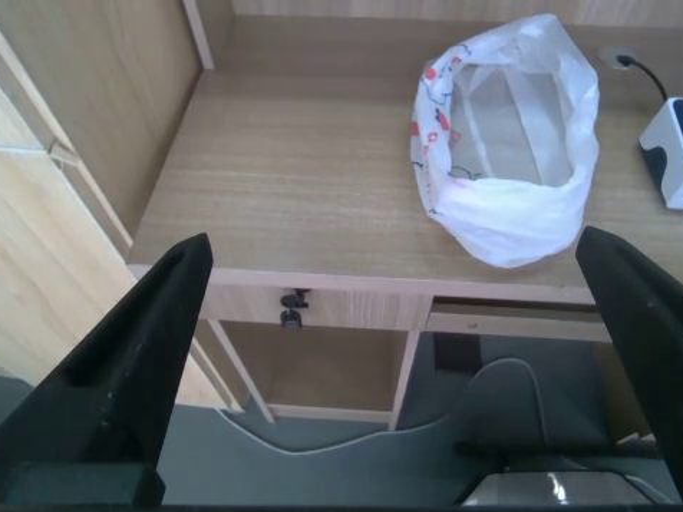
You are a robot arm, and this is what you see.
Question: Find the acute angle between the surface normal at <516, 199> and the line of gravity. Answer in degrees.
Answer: ~72°

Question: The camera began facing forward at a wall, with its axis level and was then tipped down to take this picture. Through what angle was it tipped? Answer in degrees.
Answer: ~55°

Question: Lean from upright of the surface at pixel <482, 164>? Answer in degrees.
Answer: ~87°

